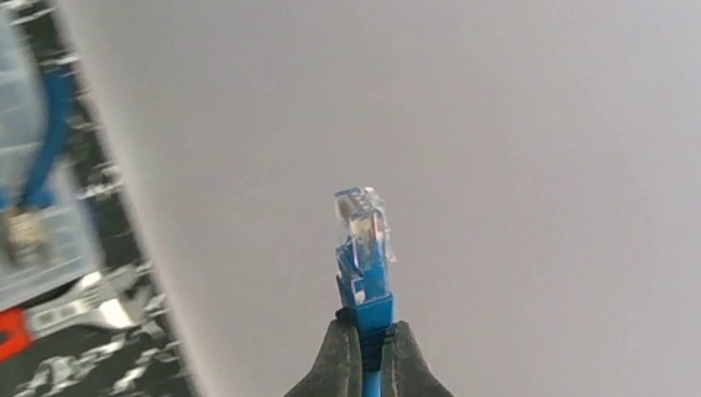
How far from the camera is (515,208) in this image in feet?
1.569

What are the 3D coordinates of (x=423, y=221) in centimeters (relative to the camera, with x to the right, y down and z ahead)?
(5.9, 1.9, 50.8)

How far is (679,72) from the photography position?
41.8 centimetres

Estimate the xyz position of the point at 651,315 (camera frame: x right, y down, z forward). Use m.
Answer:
(0.226, 0.088, 0.459)

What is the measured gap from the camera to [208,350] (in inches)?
24.67

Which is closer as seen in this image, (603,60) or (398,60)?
(603,60)

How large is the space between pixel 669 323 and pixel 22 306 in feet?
1.565

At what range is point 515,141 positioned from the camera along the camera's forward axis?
1.531 ft

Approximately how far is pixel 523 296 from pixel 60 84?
1.272ft

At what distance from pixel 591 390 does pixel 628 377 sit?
3.1cm

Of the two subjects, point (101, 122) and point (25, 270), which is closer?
point (25, 270)

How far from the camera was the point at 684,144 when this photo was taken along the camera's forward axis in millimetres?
426

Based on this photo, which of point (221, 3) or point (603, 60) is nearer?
point (603, 60)

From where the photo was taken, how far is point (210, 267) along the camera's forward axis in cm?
59.9

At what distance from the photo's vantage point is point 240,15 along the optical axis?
0.524 metres

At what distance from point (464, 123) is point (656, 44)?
0.457ft

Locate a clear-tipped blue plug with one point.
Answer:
(362, 235)

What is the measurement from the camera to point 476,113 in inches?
18.59
